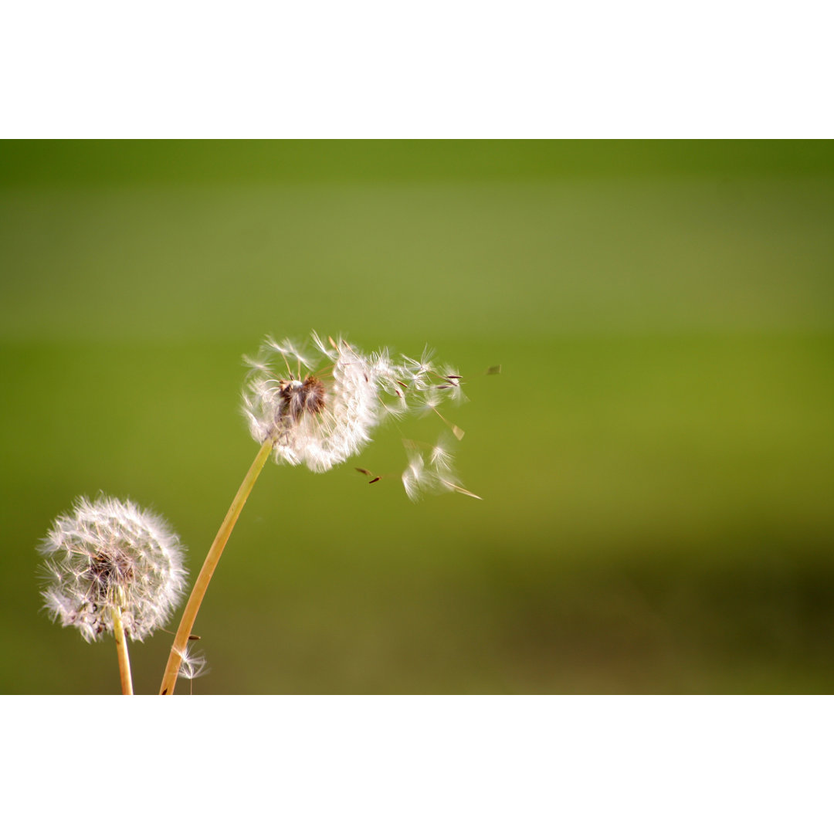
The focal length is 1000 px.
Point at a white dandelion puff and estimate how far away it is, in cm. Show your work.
Location: (340, 399)
Opposite edges: (242, 399), (459, 398)
Apparent span = sqrt((459 - 242)^2 + (399 - 398)^2) = 217 px
True span: about 6.4 cm
Depth = focal length * true span / apparent span = 1000 * 6.4 / 217 = 29.5 cm
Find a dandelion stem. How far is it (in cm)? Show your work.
Location: (209, 571)
Opposite edges: (159, 693), (269, 438)
Apparent span = sqrt((269 - 159)^2 + (693 - 438)^2) = 278 px
True span: about 7.7 cm
Depth = focal length * true span / apparent span = 1000 * 7.7 / 278 = 27.7 cm
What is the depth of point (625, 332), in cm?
38.3
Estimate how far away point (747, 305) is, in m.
0.376
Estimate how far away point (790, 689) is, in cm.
36.3
